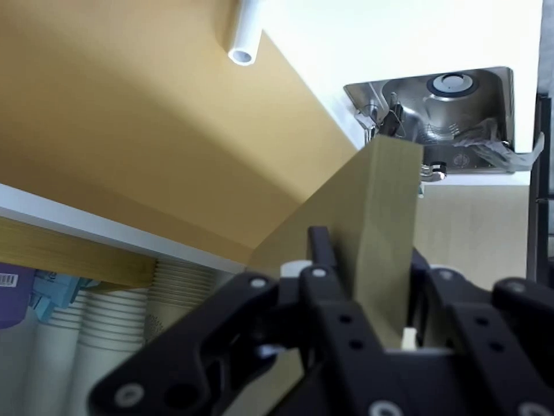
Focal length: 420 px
1. Which lies at the greater depth: the shelf at [26, 240] or the sink at [465, 110]?
the sink
2. Estimate the extra distance from the camera to the spot at pixel [463, 215] compared with the spot at pixel [375, 34].
3.0 ft
3. Tell me if the spot at pixel [551, 99] is beyond 4.4 ft from the camera. (Y/N)
Y
4. Between the sink at [465, 110] and the shelf at [26, 240], how far is it?
5.9 ft
5. From the camera's point of view, which is nearer: the spot at pixel [522, 164] or the spot at pixel [411, 46]?
the spot at pixel [411, 46]
6. Please determine how far apart the spot at pixel [375, 34] and the spot at pixel [391, 274] are.
3.6 ft
7. what is distance of the spot at pixel [391, 274] to the camera
0.5 ft
8. what is distance of the spot at pixel [287, 63] to the camera
4.0 ft
